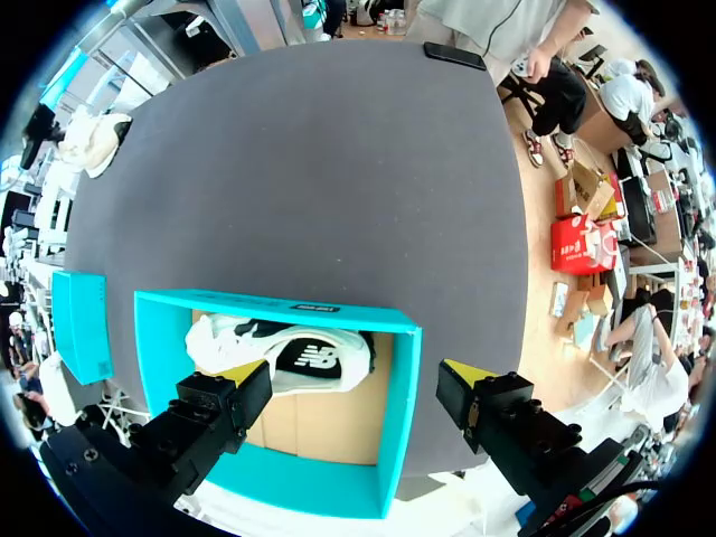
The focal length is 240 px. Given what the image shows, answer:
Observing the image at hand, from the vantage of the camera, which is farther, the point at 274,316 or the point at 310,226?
the point at 310,226

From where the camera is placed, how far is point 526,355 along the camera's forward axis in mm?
1028

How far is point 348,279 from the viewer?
34.9cm

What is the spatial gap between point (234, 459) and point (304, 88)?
0.721m

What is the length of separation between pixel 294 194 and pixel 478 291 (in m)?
0.332

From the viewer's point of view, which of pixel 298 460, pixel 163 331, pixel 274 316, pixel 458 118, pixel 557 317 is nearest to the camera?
pixel 274 316

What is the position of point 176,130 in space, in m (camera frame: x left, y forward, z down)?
(0.459, 0.386, -0.367)

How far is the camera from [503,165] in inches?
13.64

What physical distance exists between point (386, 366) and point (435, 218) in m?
0.239

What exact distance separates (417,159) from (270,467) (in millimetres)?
582

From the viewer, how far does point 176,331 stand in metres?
0.309

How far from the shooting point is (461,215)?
1.135ft

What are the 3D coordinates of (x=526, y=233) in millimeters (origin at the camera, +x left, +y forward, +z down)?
(-305, 340, -73)

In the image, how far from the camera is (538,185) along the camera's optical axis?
3.480ft

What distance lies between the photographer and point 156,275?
0.368 metres

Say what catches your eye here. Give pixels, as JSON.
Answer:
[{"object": "dark logo", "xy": [281, 358]}]

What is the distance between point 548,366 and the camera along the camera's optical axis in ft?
3.328

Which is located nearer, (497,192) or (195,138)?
(497,192)
